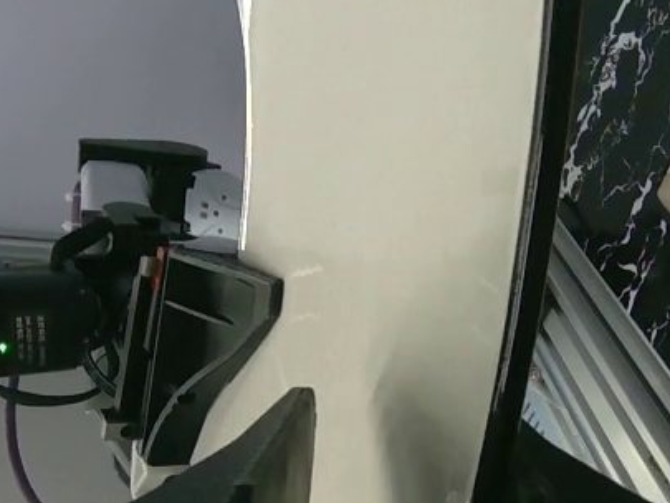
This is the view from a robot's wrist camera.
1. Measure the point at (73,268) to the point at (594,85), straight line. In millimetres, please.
425 mm
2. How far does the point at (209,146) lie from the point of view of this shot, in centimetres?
86.8 cm
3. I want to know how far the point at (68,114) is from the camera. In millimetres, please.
822 mm
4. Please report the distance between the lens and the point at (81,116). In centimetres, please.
82.5 cm
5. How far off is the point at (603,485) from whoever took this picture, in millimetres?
79 mm
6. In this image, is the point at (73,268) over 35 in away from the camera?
no
